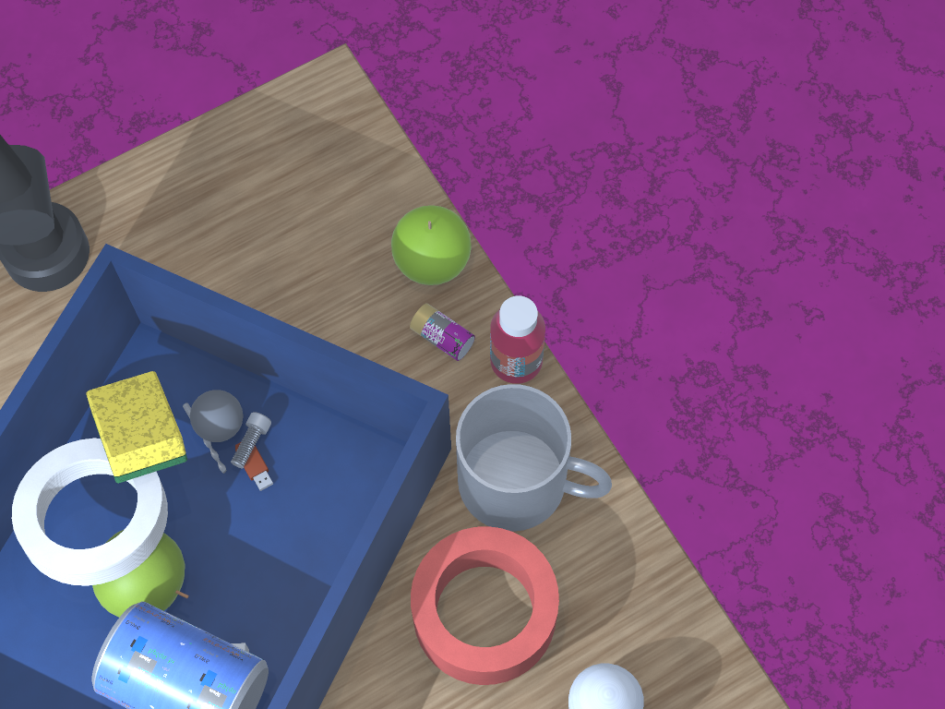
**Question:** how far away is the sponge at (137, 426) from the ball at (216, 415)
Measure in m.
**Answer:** Around 0.09 meters

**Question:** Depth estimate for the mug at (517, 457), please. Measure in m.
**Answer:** Around 1.30 meters

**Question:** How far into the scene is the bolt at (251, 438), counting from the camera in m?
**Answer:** Around 1.29 meters

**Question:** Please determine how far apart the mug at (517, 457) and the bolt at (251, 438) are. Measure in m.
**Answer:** Around 0.22 meters

